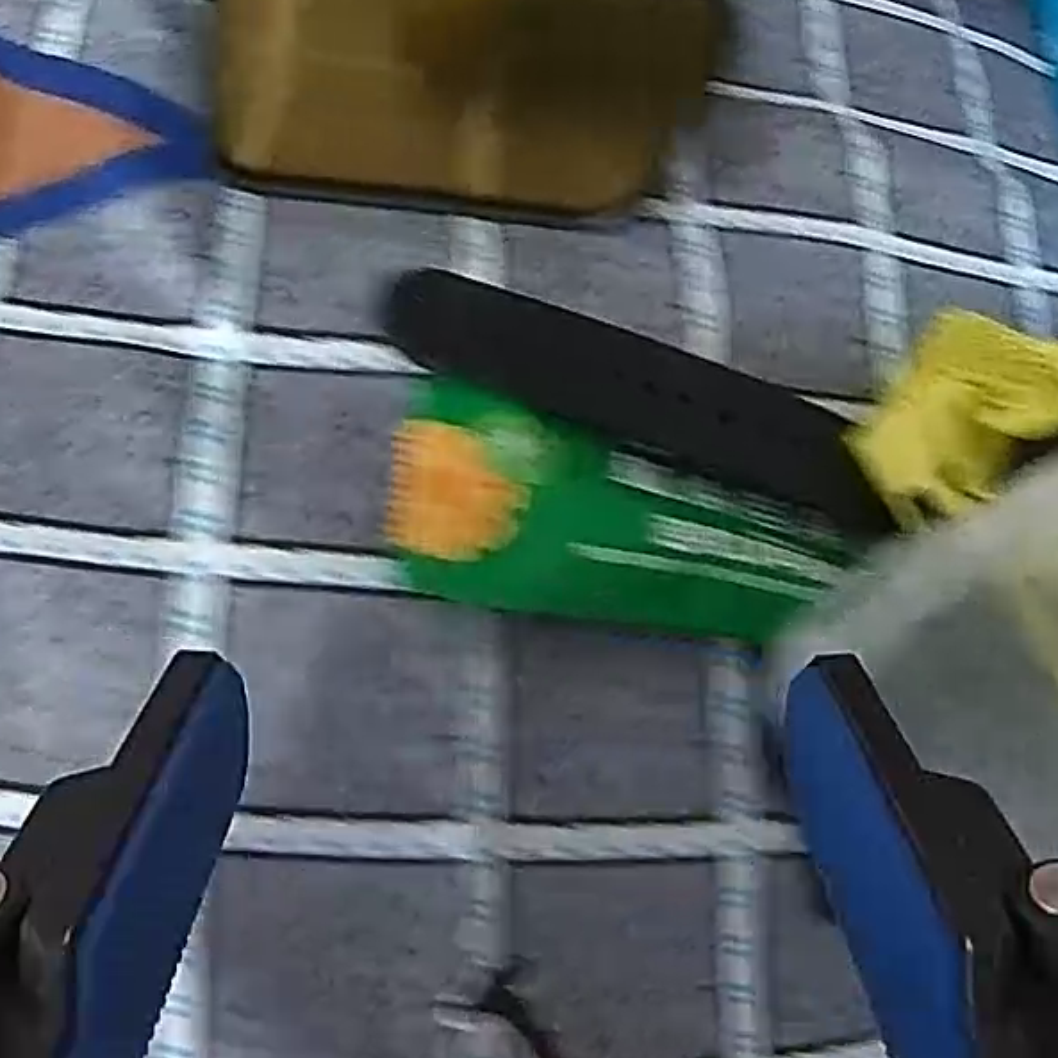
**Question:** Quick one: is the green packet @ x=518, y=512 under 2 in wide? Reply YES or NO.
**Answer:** YES

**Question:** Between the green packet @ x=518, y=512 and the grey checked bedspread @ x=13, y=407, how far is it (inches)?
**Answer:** 3.2 in or so.

